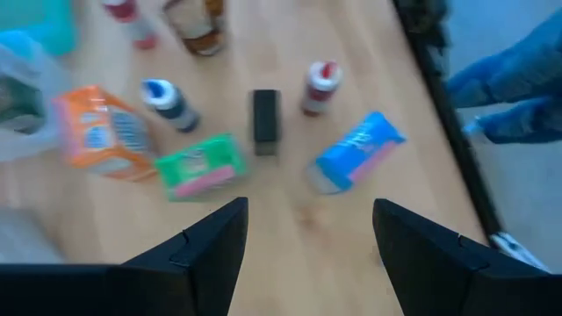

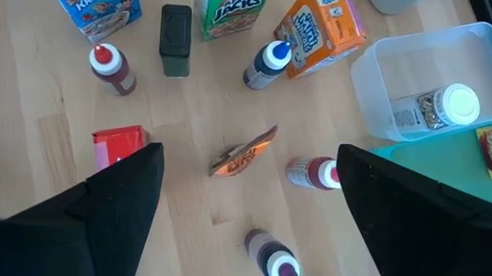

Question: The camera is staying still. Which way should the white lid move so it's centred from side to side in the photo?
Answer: Right

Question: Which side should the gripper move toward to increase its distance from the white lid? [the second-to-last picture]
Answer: Right

